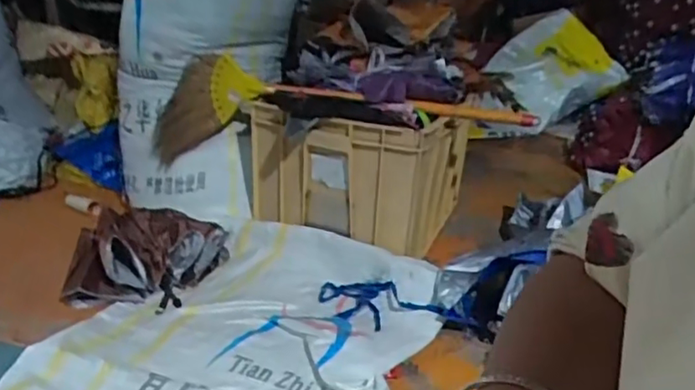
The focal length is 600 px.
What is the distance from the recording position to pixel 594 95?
7.716ft

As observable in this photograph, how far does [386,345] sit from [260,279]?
35.1 centimetres

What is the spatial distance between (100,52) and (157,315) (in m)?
1.128

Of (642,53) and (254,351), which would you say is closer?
(254,351)

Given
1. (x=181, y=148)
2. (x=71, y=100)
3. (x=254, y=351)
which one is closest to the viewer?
(x=254, y=351)

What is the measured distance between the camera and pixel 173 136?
1.434 m

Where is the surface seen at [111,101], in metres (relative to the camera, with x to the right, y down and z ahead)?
(-0.752, -0.298, 1.909)

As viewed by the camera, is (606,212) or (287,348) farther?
(287,348)

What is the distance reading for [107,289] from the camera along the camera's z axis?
4.022 ft

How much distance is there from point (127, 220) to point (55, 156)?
722mm

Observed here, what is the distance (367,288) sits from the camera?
1278 mm

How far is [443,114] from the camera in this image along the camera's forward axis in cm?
128.3

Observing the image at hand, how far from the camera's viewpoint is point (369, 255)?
4.232 ft

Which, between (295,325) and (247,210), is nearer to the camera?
(295,325)

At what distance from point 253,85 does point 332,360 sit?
64.0 centimetres

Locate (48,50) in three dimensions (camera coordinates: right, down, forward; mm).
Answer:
(-938, -453, 1876)

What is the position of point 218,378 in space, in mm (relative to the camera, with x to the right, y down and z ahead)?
(-219, 314, 1022)

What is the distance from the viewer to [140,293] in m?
1.237

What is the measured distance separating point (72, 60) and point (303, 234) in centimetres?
106.4

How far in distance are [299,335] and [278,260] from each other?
269 millimetres

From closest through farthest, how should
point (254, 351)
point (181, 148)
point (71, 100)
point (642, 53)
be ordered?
point (254, 351) < point (181, 148) < point (71, 100) < point (642, 53)

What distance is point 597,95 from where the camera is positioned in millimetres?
2332

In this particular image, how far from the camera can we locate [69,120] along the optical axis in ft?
6.290
